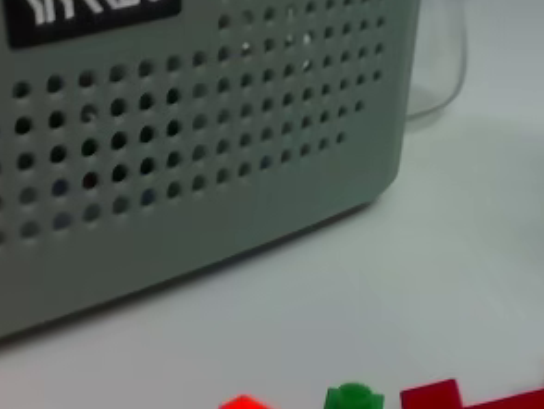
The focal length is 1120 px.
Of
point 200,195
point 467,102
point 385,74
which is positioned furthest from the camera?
point 467,102

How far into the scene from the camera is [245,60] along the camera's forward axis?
0.361 metres

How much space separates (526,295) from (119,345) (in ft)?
0.460

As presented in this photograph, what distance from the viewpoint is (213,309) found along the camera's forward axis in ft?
1.203

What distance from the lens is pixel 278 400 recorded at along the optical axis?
0.318 m

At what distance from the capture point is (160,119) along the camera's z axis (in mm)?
342

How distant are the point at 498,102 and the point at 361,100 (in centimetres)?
21.2

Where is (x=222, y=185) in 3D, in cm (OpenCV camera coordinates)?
(-1.6, -0.6, 37.1)

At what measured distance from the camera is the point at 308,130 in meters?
0.395

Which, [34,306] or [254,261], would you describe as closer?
[34,306]

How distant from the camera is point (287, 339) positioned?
0.350m

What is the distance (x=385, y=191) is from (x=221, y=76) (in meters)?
0.137

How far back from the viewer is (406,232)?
0.433 metres

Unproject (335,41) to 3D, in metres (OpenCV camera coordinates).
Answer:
(0.022, -0.057, 0.392)

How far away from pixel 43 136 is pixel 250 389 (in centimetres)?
9.2

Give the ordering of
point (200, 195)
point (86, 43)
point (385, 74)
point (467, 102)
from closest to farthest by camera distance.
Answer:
1. point (86, 43)
2. point (200, 195)
3. point (385, 74)
4. point (467, 102)

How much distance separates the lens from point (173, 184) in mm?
356

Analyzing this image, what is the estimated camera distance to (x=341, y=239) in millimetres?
423

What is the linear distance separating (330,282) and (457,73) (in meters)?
0.215

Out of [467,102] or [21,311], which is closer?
[21,311]

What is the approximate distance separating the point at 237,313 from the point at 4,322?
0.075 metres

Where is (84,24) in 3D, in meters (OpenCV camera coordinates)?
(-0.052, -0.050, 0.313)

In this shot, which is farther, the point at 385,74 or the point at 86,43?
the point at 385,74
